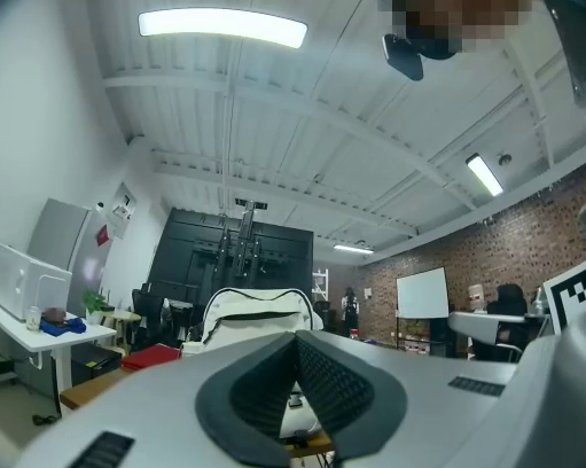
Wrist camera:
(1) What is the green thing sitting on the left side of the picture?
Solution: It is a small potted plant with green leaves.
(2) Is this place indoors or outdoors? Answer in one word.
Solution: Indoors
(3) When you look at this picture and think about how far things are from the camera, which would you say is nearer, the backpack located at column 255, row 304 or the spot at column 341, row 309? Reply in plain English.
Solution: Looking at the backpack located at column 255, row 304 and the spot at column 341, row 309, what sits nearer the lens is the backpack located at column 255, row 304.
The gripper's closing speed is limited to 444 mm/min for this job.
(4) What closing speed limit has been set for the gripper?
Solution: The gripper's closing speed limit is 444 mm/min.
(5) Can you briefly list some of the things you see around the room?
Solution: Whiteboard, potted plant, white desk, brick wall, ceiling lights
